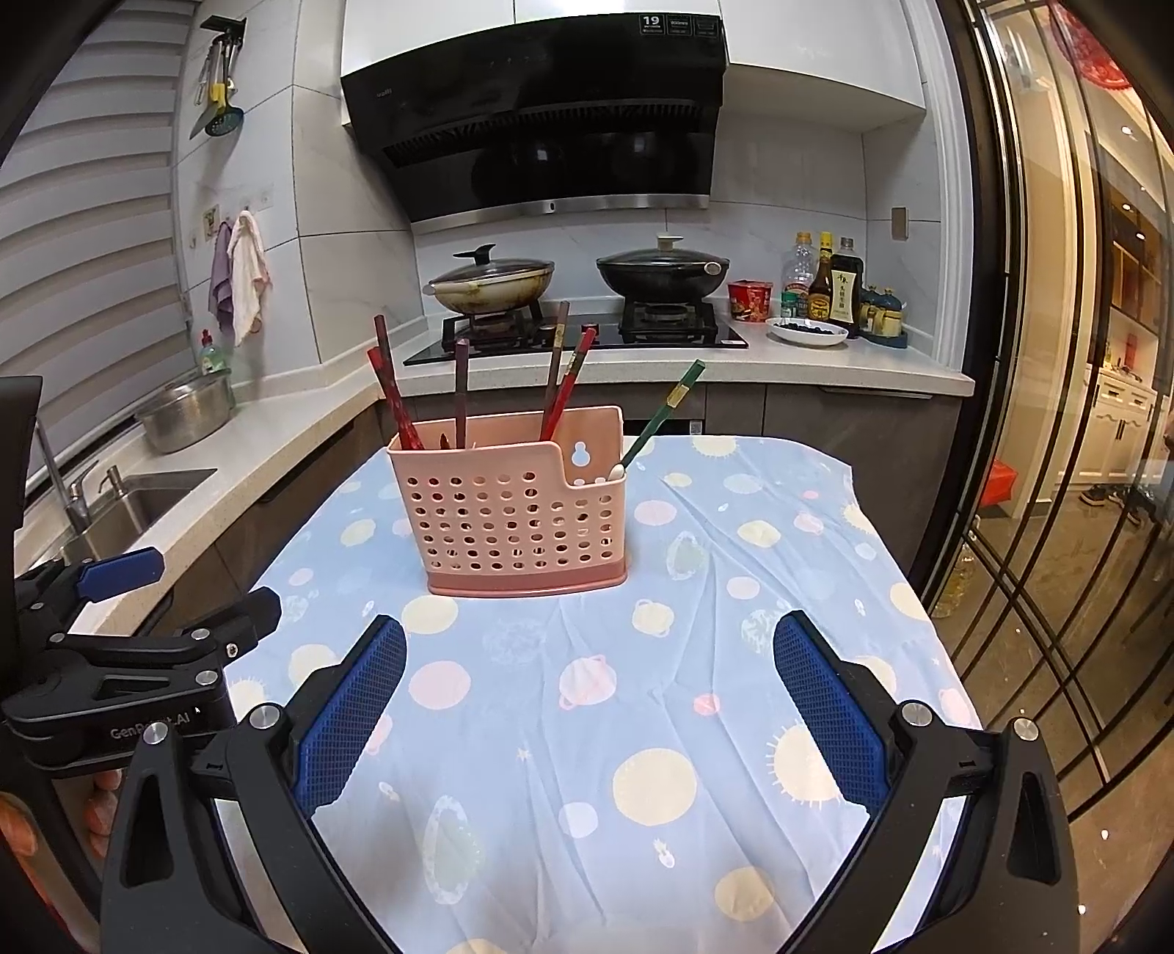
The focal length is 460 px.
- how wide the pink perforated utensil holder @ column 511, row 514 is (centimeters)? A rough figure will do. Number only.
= 18
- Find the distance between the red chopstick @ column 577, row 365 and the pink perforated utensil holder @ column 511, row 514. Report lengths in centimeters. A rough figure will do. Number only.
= 13
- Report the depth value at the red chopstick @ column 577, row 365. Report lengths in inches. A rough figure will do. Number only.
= 14
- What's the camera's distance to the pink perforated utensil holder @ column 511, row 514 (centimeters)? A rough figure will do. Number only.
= 36
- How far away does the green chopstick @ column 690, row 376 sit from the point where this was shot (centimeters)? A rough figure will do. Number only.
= 30
